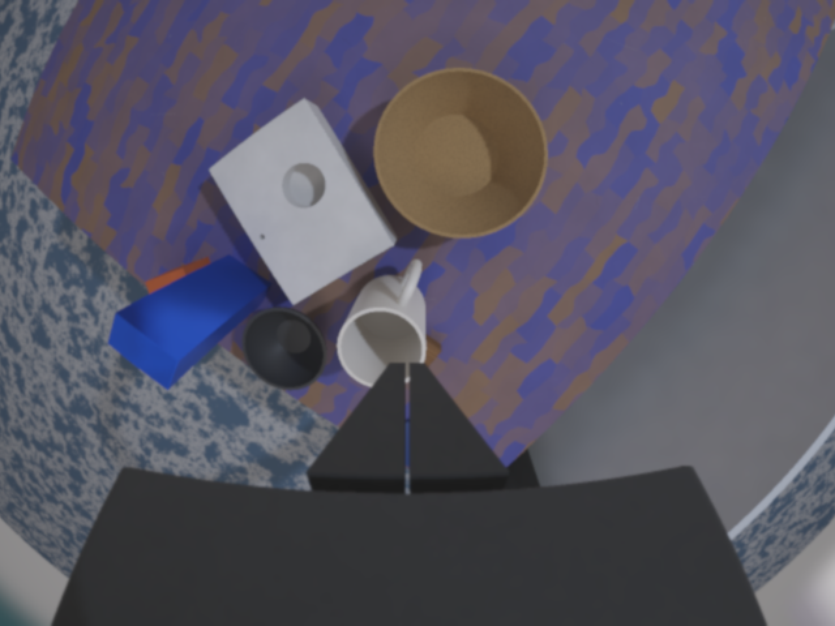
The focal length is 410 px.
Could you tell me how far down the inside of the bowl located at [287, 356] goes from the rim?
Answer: 4.2 cm
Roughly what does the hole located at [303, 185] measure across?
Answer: 4.5 cm
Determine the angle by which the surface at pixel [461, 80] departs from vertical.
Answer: 25 deg
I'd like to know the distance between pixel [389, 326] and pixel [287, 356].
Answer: 13.3 cm
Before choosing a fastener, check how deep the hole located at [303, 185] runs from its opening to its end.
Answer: 2.4 cm
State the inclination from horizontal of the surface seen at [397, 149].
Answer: 59 deg
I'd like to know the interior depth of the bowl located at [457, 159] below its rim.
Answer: 6.0 cm
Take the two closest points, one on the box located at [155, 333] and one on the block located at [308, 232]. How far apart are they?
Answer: 3.1 cm
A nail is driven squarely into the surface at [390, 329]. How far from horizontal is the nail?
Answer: 90 deg
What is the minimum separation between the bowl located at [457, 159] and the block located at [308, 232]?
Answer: 2.1 cm
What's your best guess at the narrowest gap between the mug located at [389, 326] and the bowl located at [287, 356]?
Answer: 3.4 cm
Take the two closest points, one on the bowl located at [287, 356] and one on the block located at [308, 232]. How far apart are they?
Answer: 0.9 cm
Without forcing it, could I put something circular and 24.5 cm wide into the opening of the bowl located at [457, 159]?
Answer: no
